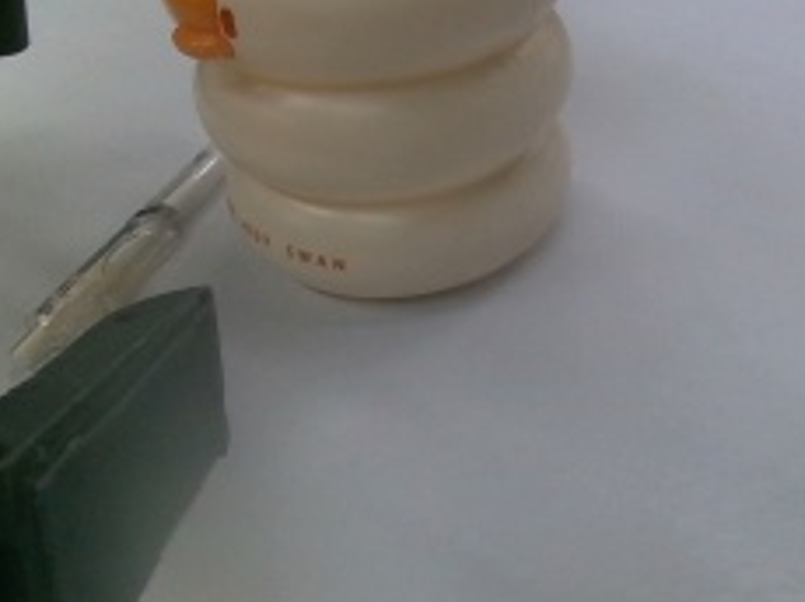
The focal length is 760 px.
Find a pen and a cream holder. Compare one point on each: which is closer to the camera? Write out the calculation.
Pen: at (99, 288), depth: about 21.1 cm
Cream holder: at (372, 29), depth: about 15.8 cm
Comparison: 15.8 < 21.1
Closer: cream holder
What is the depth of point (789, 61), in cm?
31.2
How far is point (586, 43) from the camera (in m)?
0.337
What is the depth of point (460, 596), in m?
0.145
